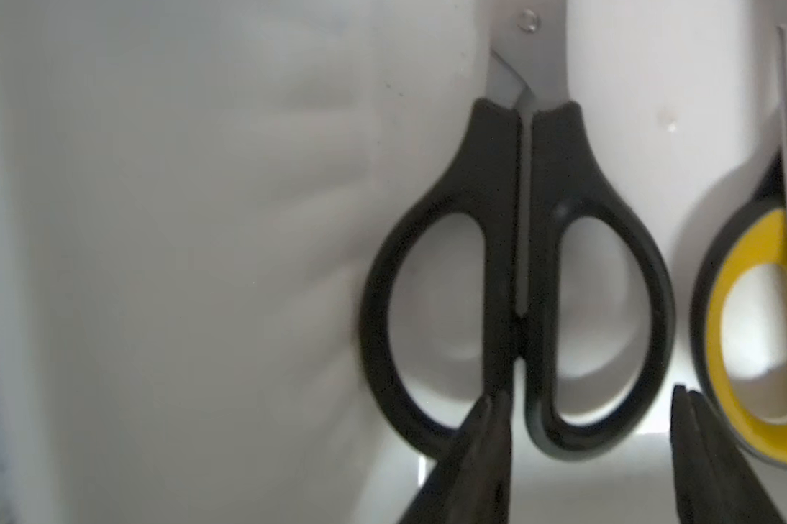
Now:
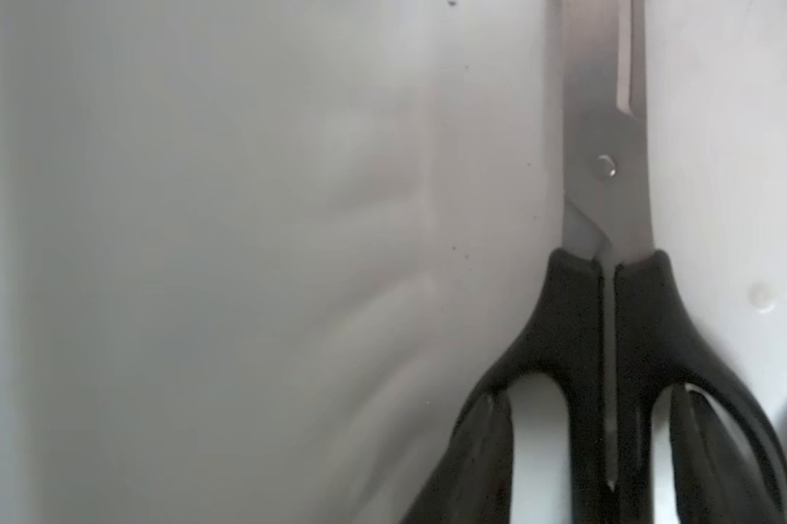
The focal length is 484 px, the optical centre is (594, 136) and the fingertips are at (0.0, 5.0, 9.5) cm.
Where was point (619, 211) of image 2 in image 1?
[539, 62]
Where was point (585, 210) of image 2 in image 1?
[510, 61]
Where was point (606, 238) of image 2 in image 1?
[527, 88]
